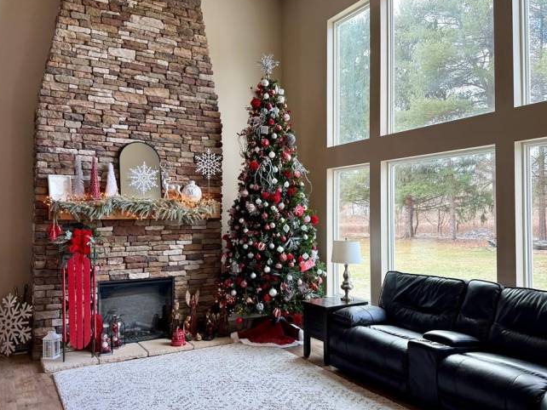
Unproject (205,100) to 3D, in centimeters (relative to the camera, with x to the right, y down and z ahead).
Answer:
(-86, -133, 595)

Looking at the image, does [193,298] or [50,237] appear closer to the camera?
[50,237]

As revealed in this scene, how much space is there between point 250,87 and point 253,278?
2.94 meters

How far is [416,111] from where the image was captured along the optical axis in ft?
16.3

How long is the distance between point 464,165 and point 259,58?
11.9 ft

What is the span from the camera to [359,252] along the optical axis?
493 cm

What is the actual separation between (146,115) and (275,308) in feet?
8.96

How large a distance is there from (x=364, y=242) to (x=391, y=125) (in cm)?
140

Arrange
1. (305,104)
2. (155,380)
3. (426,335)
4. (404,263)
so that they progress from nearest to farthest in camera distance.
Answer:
1. (426,335)
2. (155,380)
3. (404,263)
4. (305,104)

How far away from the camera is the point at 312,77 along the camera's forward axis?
6432 mm

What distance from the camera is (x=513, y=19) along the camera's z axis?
3968mm

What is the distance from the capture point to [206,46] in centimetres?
600

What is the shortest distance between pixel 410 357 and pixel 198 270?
307 cm

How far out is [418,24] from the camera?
4.98m

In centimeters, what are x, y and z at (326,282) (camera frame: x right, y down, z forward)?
(70, 103, 619)

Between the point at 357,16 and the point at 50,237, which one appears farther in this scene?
the point at 357,16

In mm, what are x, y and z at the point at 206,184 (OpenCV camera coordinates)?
(-847, -265, 5931)

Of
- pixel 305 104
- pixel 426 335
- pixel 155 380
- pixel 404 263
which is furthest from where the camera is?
pixel 305 104

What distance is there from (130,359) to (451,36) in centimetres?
460

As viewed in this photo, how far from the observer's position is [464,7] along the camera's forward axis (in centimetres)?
450

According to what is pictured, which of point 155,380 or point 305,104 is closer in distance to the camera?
point 155,380

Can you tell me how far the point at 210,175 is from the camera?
5.92m

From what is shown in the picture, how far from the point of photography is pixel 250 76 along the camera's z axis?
680 cm
